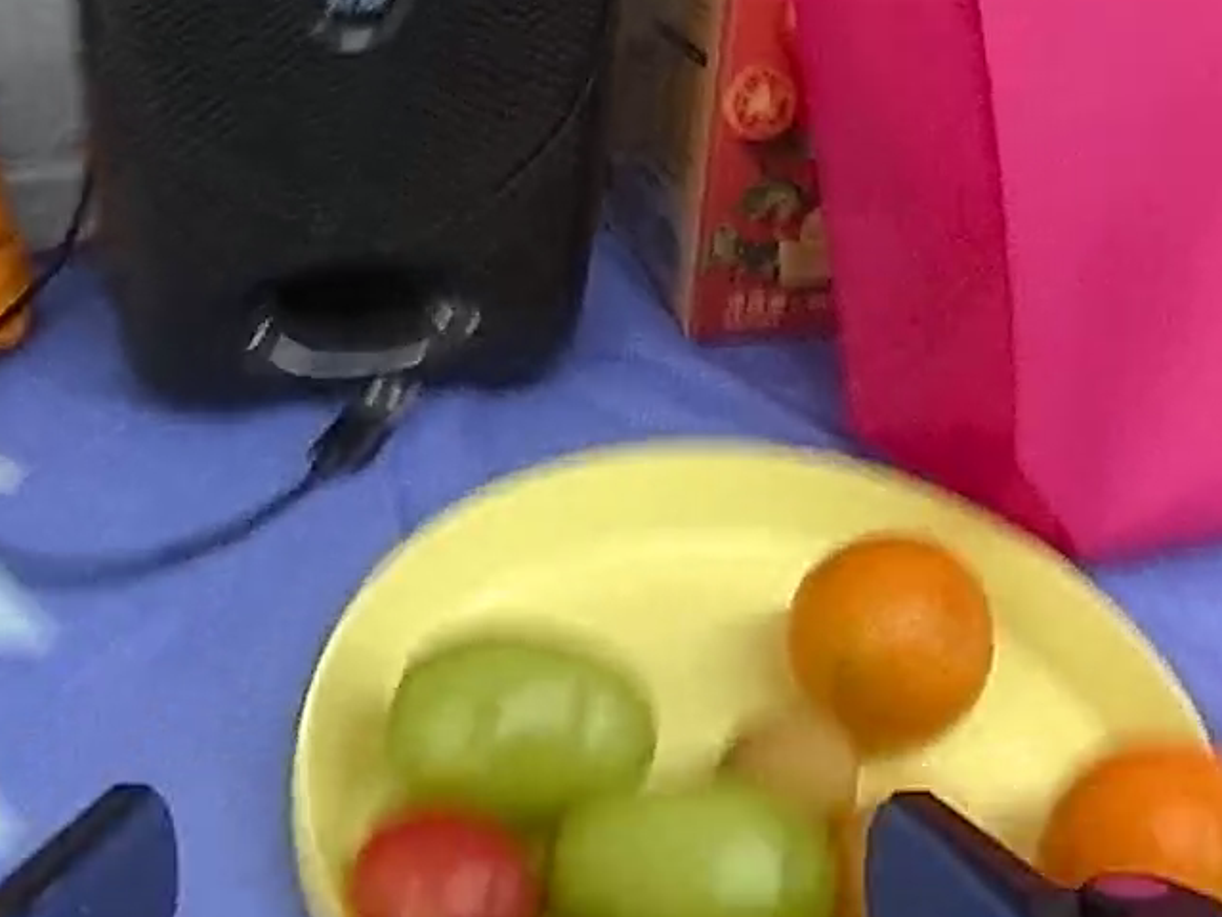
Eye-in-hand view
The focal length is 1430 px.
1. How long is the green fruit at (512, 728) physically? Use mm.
46 millimeters
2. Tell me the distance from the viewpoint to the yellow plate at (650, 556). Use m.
0.324 meters
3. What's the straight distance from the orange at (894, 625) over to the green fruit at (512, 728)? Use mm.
81 millimeters
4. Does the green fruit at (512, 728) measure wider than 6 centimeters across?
no
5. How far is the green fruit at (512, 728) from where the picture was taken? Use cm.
24.4 centimeters
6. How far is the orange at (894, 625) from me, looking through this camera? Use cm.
27.2 centimeters
